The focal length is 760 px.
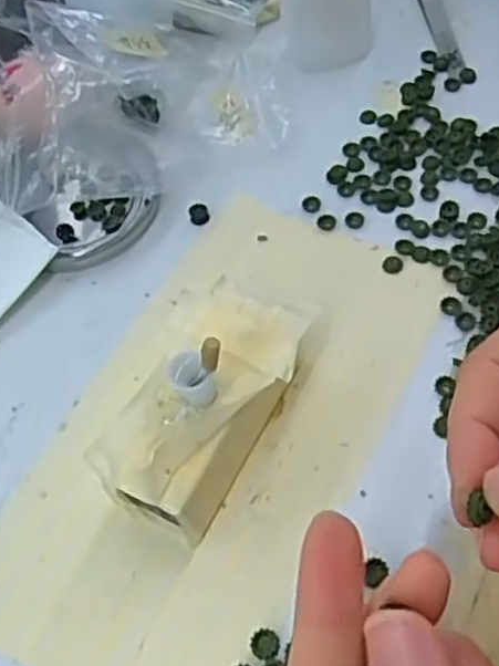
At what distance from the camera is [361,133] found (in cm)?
35.2

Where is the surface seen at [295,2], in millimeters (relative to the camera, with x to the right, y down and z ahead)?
(23, -160, 360)

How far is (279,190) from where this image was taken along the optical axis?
339 millimetres

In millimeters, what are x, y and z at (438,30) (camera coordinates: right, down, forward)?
(98, -157, 380)

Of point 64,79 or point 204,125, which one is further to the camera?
point 204,125

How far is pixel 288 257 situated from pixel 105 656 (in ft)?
0.54

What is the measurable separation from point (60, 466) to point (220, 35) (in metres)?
0.23

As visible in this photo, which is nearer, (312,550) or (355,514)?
(312,550)

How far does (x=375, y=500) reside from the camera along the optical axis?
0.27 metres

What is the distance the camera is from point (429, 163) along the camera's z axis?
13.25 inches

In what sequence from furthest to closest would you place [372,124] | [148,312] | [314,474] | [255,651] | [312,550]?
[372,124]
[148,312]
[314,474]
[255,651]
[312,550]

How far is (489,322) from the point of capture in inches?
11.42

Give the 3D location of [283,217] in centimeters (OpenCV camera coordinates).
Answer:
(1.5, -5.1, 33.4)

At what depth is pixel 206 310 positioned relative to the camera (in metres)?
0.28

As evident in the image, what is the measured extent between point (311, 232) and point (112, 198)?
9.3cm

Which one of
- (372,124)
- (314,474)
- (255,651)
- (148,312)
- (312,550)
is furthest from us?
(372,124)

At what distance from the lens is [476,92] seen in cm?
35.6

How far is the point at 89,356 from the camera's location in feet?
1.03

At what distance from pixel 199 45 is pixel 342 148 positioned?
3.97 inches

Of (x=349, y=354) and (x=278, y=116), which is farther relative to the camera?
(x=278, y=116)

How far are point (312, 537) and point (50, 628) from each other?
116 mm

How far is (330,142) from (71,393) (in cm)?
15.9

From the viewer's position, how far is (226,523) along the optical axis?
26.9 centimetres
